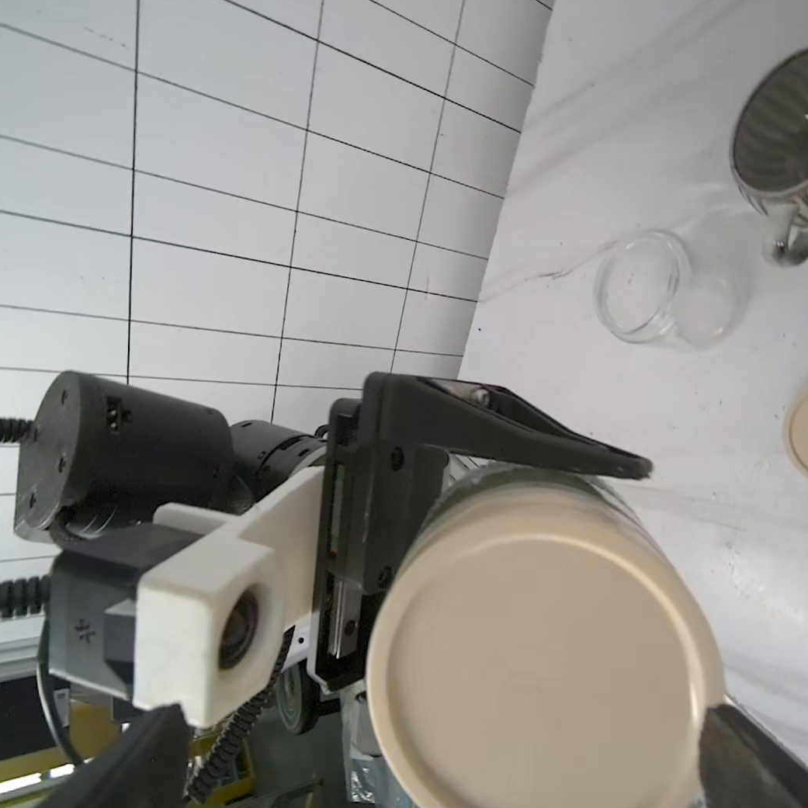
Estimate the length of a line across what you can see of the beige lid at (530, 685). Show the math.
True span ≈ 7.8 cm
Opposite edges: (403, 786), (676, 571)
Span in the image = sqrt((676 - 403)^2 + (786 - 571)^2) = 347 px
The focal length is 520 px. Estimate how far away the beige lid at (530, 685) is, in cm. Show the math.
Depth = focal length * true span / span in the image = 520 * 7.8 / 347 = 11.7 cm
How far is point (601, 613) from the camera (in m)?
0.114
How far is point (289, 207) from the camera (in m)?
0.617
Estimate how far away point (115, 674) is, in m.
0.123
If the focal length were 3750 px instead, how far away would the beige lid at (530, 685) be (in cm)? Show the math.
Depth = focal length * true span / span in the image = 3750 * 7.8 / 347 = 84.3 cm
